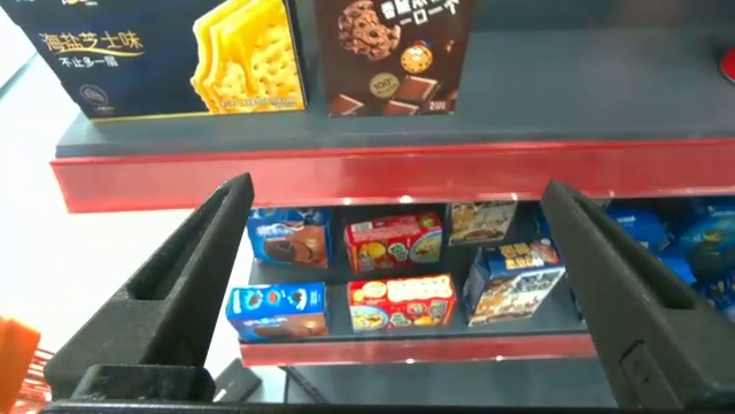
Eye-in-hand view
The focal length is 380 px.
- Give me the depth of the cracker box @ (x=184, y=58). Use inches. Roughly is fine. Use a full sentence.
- The cracker box @ (x=184, y=58) sits 9 inches from the camera.
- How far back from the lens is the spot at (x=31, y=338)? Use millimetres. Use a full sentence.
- Looking through the camera, the spot at (x=31, y=338) is about 350 millimetres away.
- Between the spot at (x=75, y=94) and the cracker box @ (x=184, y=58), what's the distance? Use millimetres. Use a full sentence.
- From the spot at (x=75, y=94) to the cracker box @ (x=184, y=58) it is 89 millimetres.
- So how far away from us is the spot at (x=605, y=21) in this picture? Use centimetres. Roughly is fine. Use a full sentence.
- The depth of the spot at (x=605, y=21) is 35 centimetres.
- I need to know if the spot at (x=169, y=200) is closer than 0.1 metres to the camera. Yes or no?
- no
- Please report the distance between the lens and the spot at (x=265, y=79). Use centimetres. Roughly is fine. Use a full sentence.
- In camera coordinates, the spot at (x=265, y=79) has a depth of 26 centimetres.
